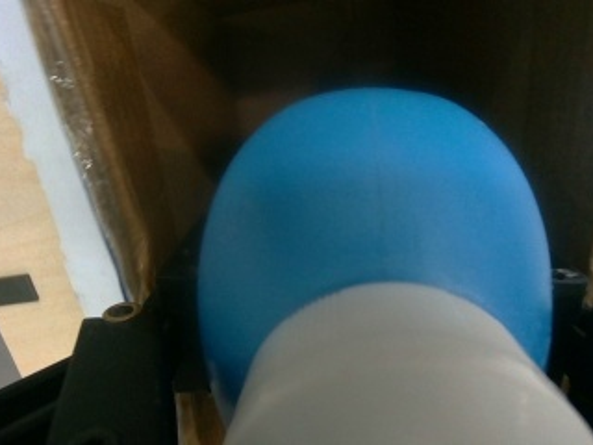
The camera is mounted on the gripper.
Operator: depth from camera for pixel (390, 62)
Report lengths in mm.
Robot: Estimated at 217 mm.
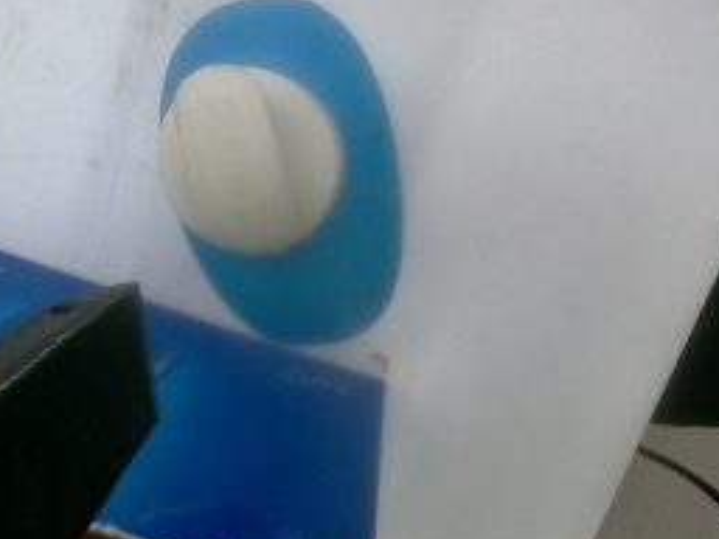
Operator: depth from camera for pixel (563, 63)
Report lengths in mm.
Robot: Estimated at 278 mm.
